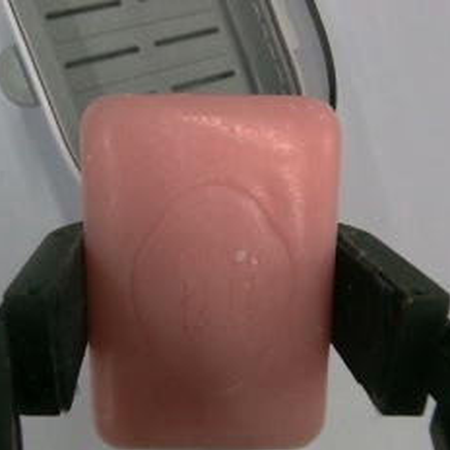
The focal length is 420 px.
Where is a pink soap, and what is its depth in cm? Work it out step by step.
Location: (210, 167)
Endpoints: (88, 272), (332, 272)
Size in pixels = 332 − 88 = 244 px
Actual size ≈ 4.6 cm
Depth = focal length × actual size / size in pixels = 420 × 4.6 / 244 = 7.9 cm
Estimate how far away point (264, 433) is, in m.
0.081
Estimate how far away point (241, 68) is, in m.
0.175
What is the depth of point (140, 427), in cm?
8.1
